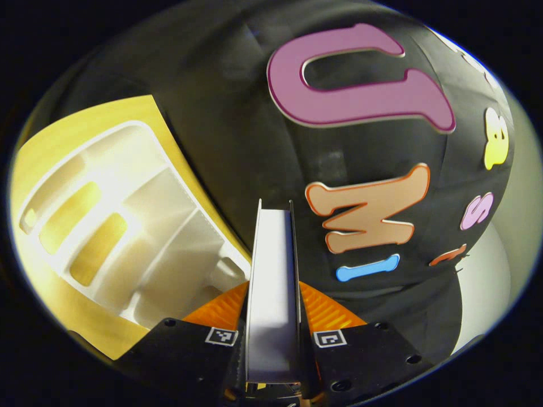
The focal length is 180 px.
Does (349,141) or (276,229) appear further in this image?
(349,141)

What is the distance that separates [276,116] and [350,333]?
331 mm

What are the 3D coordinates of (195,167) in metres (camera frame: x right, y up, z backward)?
(-0.180, 0.098, -0.396)

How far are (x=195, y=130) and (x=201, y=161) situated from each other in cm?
8.4

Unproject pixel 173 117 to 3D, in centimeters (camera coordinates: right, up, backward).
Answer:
(-21.8, 21.7, -31.6)

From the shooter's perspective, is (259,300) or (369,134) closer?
(259,300)

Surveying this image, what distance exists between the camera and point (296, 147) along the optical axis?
315 millimetres

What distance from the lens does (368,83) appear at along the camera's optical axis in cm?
19.1

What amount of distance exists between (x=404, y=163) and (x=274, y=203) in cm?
30.2

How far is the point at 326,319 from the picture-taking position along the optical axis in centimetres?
7.9

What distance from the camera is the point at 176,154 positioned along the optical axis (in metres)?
0.371

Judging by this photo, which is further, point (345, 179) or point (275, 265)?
point (345, 179)

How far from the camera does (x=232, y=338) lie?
0.193ft

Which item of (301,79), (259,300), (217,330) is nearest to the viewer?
(217,330)

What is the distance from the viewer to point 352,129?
0.264 m

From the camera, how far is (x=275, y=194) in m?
0.398

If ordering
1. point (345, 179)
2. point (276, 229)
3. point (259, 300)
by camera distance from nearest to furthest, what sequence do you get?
1. point (259, 300)
2. point (276, 229)
3. point (345, 179)

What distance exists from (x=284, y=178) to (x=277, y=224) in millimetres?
223

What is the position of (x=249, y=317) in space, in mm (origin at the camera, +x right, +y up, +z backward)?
(-14, -81, -91)

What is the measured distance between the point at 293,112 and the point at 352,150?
0.425ft

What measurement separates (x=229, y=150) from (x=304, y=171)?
0.161 m

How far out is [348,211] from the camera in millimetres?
371

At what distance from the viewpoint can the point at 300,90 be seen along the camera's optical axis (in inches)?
9.21
